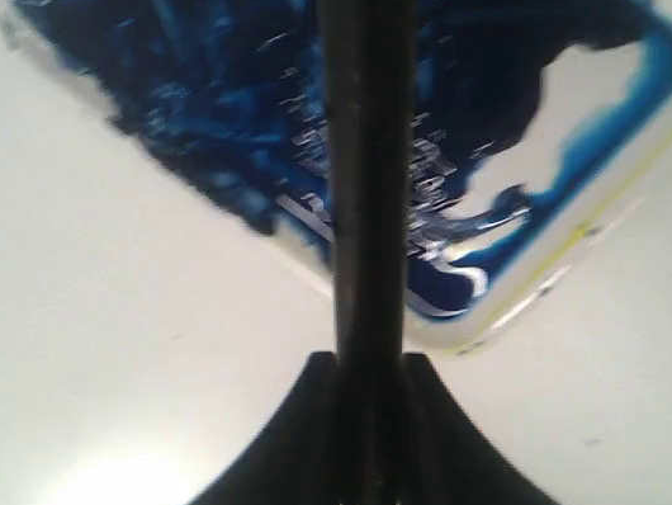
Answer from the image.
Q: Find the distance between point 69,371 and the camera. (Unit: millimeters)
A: about 388 millimeters
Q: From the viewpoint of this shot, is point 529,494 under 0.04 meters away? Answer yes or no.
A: no
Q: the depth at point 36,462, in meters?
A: about 0.438 meters
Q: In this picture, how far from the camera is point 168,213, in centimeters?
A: about 31.8 centimeters
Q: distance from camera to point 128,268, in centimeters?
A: about 34.0 centimeters
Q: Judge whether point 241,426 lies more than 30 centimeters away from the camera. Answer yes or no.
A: yes
